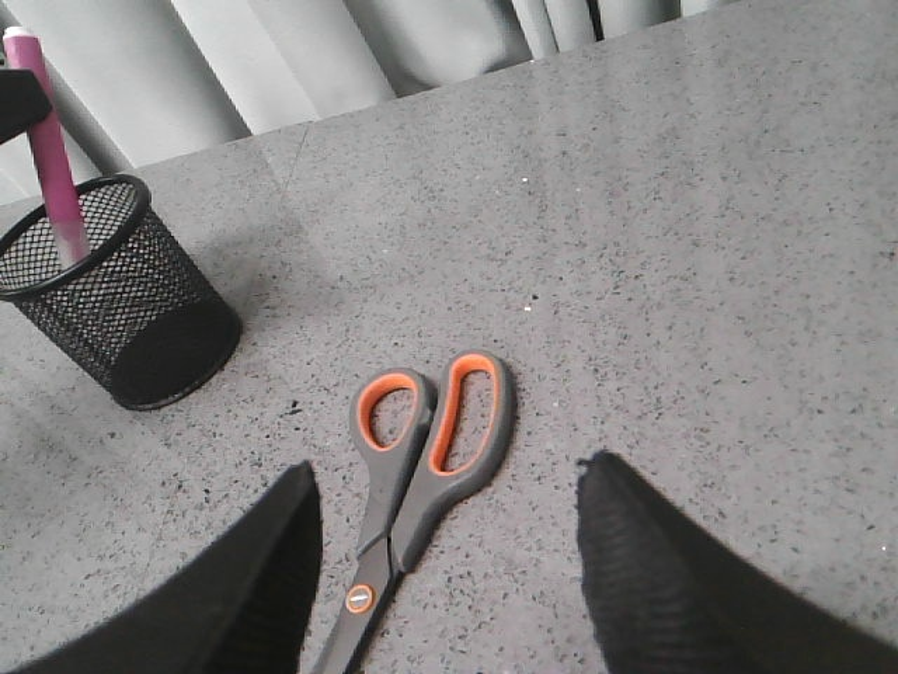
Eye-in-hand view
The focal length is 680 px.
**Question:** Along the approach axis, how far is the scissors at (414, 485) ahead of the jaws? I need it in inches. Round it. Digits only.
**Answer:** 6

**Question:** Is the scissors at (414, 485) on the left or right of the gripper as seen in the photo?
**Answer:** left

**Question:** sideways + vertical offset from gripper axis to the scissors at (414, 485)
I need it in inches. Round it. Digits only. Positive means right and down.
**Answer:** -1, 4

